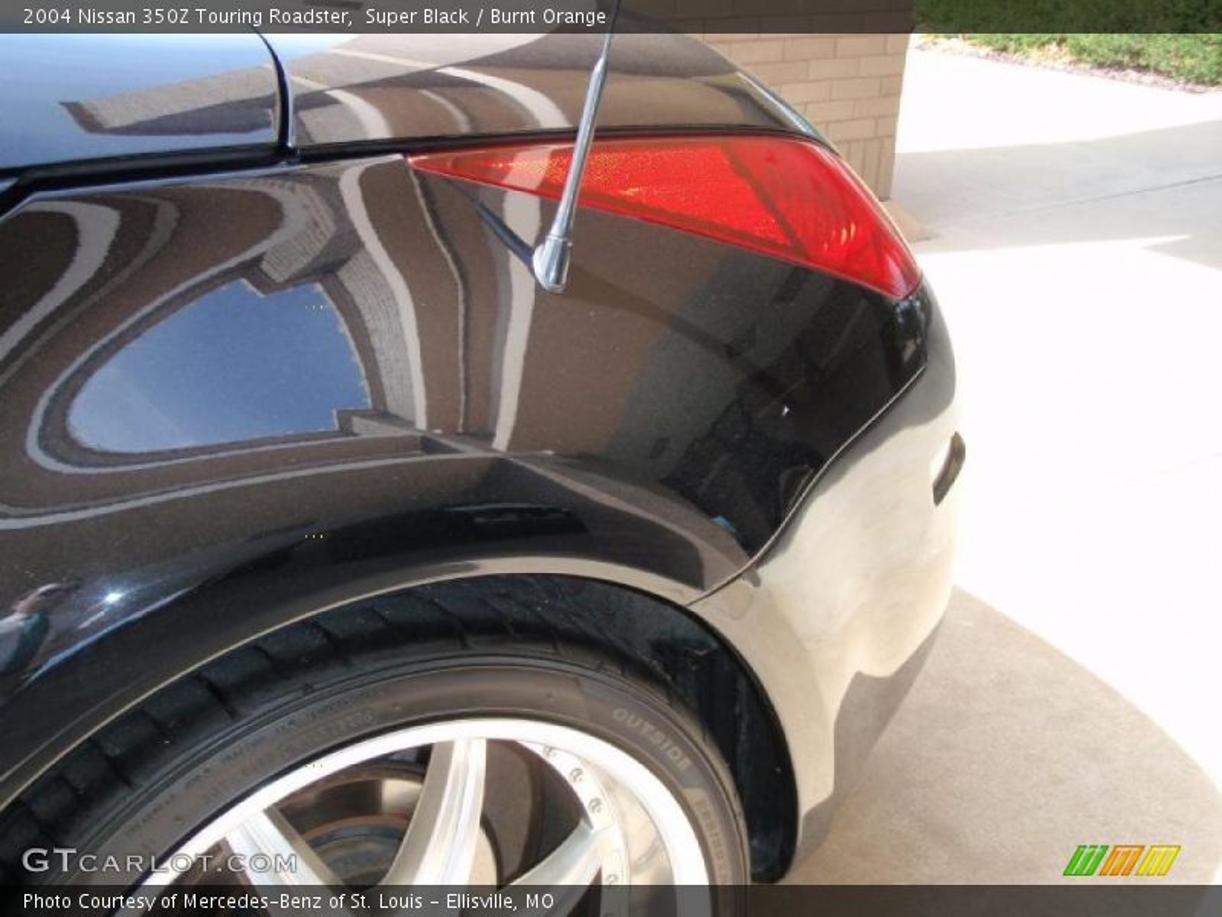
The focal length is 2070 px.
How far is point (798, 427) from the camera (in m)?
1.804
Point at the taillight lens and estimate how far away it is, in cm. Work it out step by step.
Location: (715, 194)
Edge pixels: (408, 158), (903, 240)
Apparent size = √((903 - 408)² + (240 - 158)²) = 502 px
Real size ≈ 43.7 cm
Depth = focal length × real size / apparent size = 2070 × 43.7 / 502 = 180.2 cm
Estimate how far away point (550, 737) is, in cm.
170.6
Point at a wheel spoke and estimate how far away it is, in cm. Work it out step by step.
Location: (443, 818)
Edge pixels: (422, 884), (471, 738)
Apparent size = √((471 - 422)² + (884 - 738)²) = 154 px
Real size ≈ 13.2 cm
Depth = focal length × real size / apparent size = 2070 × 13.2 / 154 = 177.4 cm
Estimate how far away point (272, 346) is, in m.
1.568
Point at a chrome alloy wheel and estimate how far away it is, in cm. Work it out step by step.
Location: (446, 815)
Edge pixels: (144, 884), (680, 806)
Apparent size = √((680 - 144)² + (884 - 806)²) = 542 px
Real size ≈ 46.9 cm
Depth = focal length × real size / apparent size = 2070 × 46.9 / 542 = 179.1 cm
